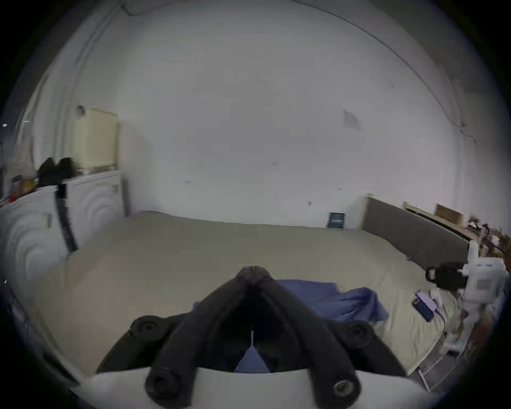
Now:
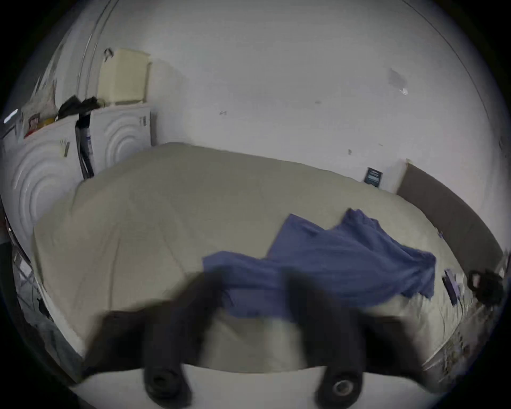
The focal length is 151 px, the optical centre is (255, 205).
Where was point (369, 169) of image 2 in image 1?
[331, 214]
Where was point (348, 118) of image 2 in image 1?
[304, 173]
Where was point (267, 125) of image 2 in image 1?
[229, 191]
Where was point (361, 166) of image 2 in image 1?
[323, 213]
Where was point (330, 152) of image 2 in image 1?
[289, 207]
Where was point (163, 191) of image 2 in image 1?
[142, 277]
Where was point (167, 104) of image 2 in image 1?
[137, 171]
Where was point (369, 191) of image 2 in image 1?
[330, 238]
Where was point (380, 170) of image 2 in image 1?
[342, 211]
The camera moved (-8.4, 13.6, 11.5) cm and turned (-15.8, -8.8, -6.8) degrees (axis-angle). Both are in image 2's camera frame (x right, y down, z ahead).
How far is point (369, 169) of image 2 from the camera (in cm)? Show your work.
Match in image 1: (331, 214)
Lens distortion: too large to triangulate
Estimated depth ≈ 98.5 cm
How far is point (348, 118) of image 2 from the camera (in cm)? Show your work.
Match in image 1: (304, 173)
Lens distortion: too large to triangulate
Estimated depth ≈ 83.1 cm
